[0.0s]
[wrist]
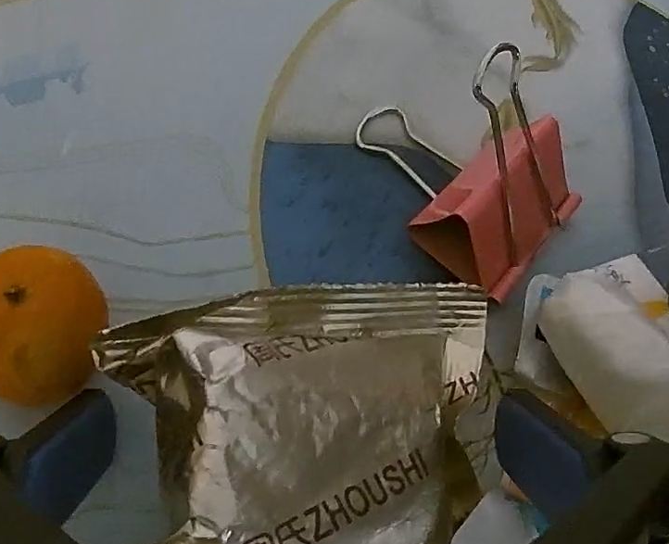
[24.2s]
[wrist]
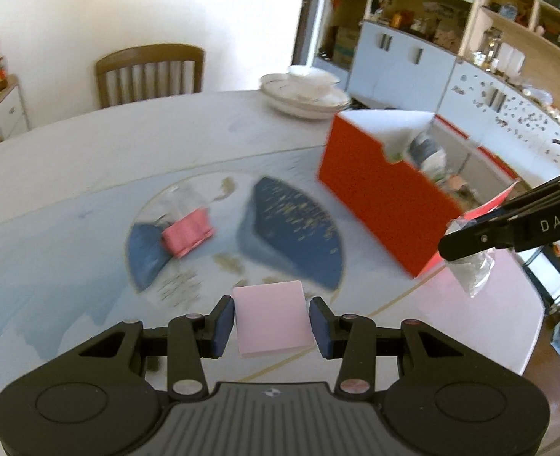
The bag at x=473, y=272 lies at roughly 162 mm from the camera.
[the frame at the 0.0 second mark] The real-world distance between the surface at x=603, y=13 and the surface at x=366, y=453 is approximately 226 mm.
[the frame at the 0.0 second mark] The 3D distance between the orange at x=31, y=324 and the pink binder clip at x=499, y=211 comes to 123 mm.
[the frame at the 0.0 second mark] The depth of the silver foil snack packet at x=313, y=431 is 125 mm.
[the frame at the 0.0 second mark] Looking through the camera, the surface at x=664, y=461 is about 89 mm away.
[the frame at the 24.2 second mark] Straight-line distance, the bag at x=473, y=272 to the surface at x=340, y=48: 2950 mm.
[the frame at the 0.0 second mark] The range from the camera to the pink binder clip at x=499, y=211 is 185 mm.
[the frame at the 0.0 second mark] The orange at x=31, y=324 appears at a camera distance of 138 mm.
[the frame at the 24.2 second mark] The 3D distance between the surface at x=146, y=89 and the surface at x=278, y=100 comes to 821 mm.
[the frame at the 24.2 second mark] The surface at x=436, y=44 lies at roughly 1663 mm from the camera.
